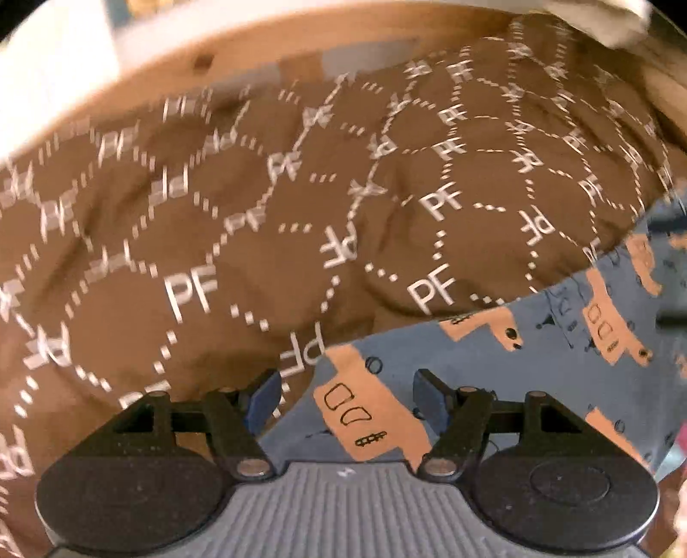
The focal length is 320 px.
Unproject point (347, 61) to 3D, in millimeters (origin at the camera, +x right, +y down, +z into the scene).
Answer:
(0, -287, 309)

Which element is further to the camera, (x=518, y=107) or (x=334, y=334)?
(x=518, y=107)

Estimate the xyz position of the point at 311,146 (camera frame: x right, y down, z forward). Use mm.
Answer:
(-32, -138, 266)

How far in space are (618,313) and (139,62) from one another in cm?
54.5

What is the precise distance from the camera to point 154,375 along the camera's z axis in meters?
0.144

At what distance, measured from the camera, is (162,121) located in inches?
8.16

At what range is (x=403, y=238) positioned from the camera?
22.5cm

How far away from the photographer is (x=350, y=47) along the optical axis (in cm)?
29.5

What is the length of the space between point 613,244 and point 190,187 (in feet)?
1.207

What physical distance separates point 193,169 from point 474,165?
0.754 ft

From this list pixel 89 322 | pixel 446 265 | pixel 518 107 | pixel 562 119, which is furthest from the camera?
pixel 518 107

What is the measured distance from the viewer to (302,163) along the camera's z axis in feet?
0.855

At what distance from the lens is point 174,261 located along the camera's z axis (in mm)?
174

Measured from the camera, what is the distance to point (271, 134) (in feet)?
0.835

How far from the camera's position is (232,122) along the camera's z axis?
0.249m

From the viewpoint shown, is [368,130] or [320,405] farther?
[368,130]

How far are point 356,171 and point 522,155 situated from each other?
0.154 metres

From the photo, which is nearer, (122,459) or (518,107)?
(122,459)

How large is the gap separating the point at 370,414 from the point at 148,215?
19.7cm

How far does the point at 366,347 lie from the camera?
189mm

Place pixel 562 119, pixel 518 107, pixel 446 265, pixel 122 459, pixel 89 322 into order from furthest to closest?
pixel 518 107 > pixel 562 119 > pixel 446 265 > pixel 89 322 > pixel 122 459

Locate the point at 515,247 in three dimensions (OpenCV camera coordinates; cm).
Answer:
(12.2, -3.7, 20.7)

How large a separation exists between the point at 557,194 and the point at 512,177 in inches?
1.77
